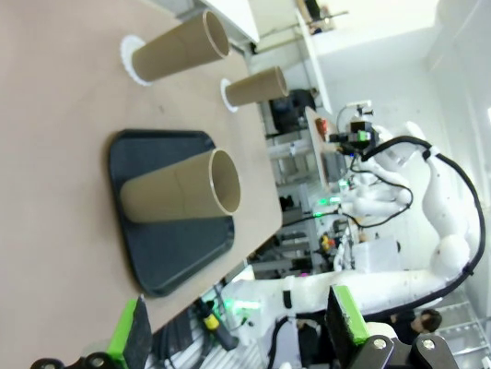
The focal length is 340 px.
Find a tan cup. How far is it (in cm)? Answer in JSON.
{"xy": [198, 186], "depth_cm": 39.2}
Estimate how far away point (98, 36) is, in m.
0.487
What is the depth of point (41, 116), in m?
0.373
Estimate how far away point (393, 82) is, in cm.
432.1
